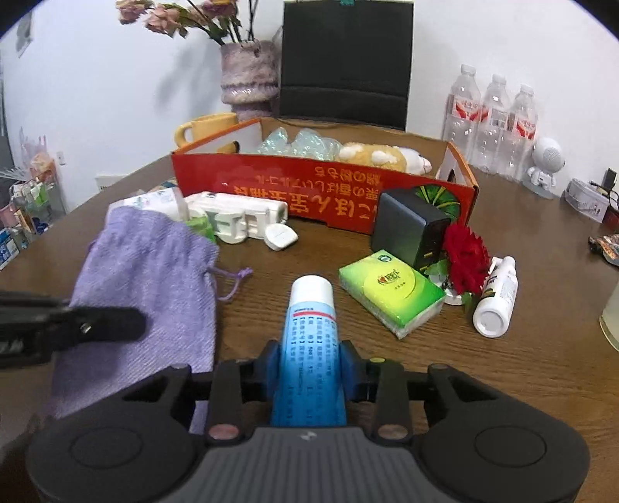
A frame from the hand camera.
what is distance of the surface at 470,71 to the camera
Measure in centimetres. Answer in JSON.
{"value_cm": 39.4}

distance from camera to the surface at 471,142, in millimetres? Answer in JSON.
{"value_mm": 495}

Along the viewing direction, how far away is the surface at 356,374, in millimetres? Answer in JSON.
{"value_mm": 97}

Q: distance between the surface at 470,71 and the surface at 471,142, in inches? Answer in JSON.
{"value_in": 6.3}

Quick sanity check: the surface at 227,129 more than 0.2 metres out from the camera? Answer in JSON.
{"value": true}

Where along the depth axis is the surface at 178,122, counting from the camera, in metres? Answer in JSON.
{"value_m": 0.720}

